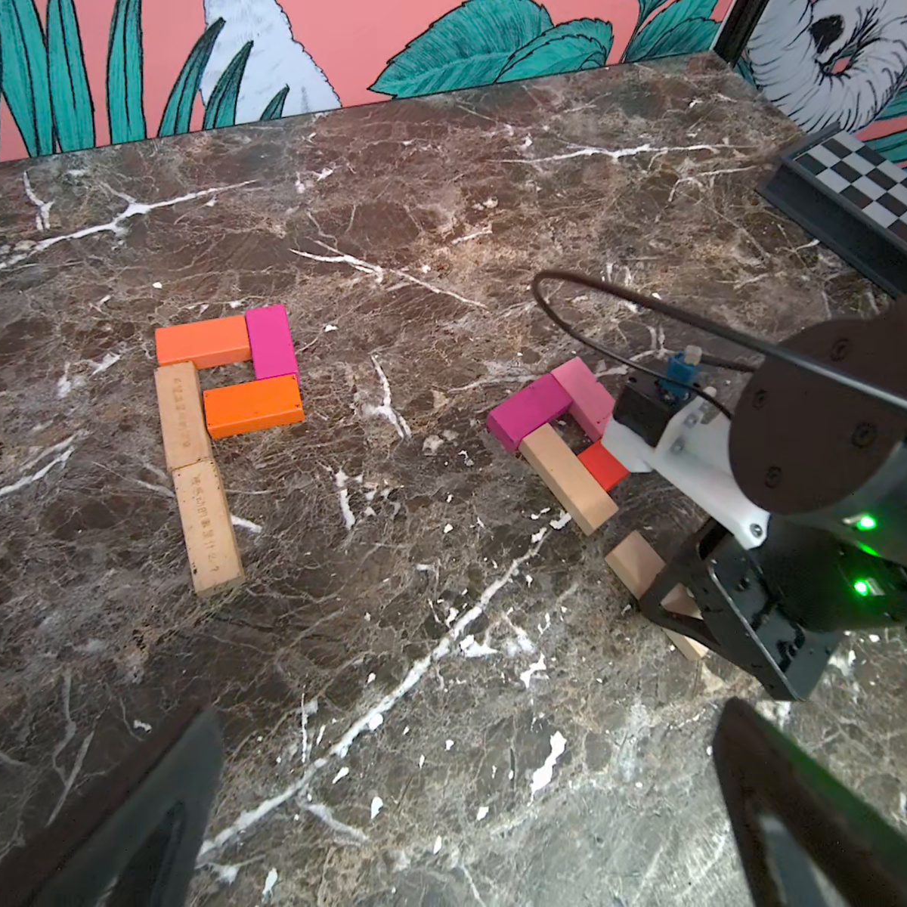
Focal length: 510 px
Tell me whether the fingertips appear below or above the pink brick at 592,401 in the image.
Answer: below
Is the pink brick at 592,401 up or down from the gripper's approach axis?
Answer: down
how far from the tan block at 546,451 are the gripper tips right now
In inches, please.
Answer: 10.6
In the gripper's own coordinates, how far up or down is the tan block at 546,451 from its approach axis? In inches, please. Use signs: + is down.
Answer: 3.1
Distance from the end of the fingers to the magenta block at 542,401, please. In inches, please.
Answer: 11.6
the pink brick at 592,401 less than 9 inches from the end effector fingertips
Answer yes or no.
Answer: no
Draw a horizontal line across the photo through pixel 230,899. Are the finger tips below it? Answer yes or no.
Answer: no
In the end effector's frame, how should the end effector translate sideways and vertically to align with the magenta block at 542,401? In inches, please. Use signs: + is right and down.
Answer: 2.3, 2.2
